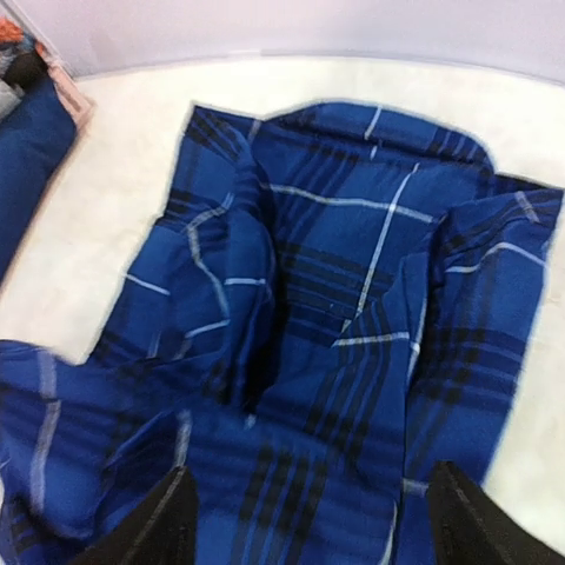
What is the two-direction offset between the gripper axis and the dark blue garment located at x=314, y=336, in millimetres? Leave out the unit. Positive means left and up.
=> -3, -30
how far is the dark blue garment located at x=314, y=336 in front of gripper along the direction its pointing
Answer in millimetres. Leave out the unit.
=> 121
